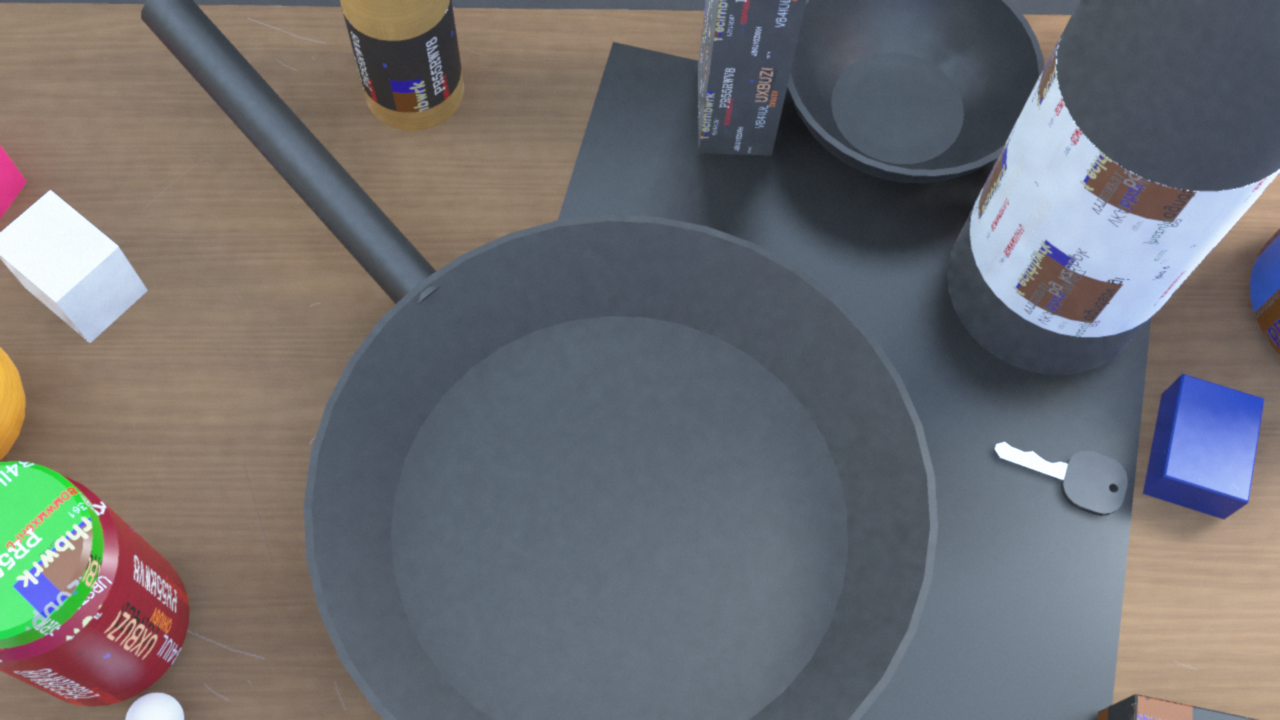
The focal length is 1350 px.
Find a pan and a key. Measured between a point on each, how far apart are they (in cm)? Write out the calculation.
Pan: pixel (597, 464), depth ≈ 56.1 cm
Key: pixel (1077, 477), depth ≈ 56.6 cm
Difference across the image ≈ 20.1 cm
Depth difference = 56.6 - 56.1 = 0.5 cm
Straight-line distance = √(difference across the image² + depth difference²) = √(20.1² + 0.5²) = 20.1 cm
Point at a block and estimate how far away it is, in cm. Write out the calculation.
Location: (70, 266)
Edges: (20, 216), (119, 315)
Size in the image = √((119 - 20)² + (315 - 216)²) = 140 px
Real size ≈ 5.6 cm
Depth = focal length × real size / size in the image = 1350 × 5.6 / 140 = 54.0 cm
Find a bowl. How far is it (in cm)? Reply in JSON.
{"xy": [914, 83], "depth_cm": 64.3}
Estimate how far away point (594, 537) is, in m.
0.55
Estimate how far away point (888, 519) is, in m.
0.53
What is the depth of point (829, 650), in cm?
52.5
